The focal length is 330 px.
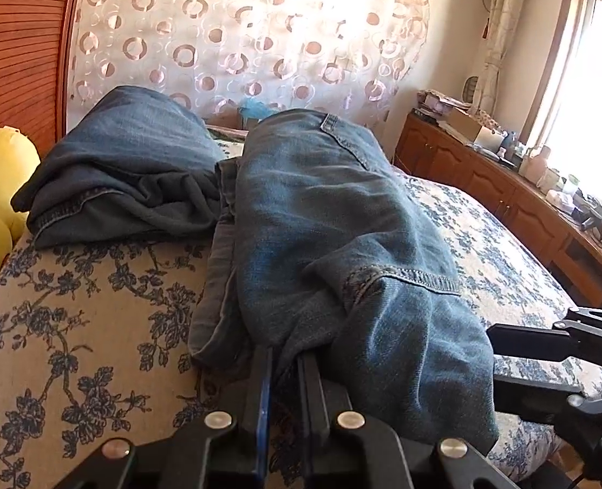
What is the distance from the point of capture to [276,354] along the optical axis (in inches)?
4.51

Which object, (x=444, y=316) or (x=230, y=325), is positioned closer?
(x=444, y=316)

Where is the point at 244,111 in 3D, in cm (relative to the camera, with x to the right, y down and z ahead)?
(-34.2, -82.8, 193.4)

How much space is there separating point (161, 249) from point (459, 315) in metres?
0.207

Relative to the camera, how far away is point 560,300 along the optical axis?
1.224 feet

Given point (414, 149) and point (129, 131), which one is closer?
point (129, 131)

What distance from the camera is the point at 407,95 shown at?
2.144 metres

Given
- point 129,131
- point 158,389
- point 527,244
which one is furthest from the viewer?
point 527,244

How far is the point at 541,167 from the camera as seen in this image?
4.773 feet

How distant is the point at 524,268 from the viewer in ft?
1.353

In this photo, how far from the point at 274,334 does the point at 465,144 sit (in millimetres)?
1983

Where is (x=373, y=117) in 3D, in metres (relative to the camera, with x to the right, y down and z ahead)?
(0.514, -0.892, 2.183)

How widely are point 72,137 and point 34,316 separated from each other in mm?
176

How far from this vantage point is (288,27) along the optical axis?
5.710 ft

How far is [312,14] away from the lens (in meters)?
1.711

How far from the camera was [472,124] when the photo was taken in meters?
1.704

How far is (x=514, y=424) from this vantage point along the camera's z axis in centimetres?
18.0

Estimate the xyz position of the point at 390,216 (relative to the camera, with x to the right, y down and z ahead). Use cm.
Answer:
(4.5, -1.4, 16.2)

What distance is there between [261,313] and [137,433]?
86 mm

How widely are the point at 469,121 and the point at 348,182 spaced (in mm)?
1967

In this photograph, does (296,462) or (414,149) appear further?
(414,149)

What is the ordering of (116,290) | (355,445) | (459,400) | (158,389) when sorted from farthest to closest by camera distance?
(116,290)
(158,389)
(459,400)
(355,445)
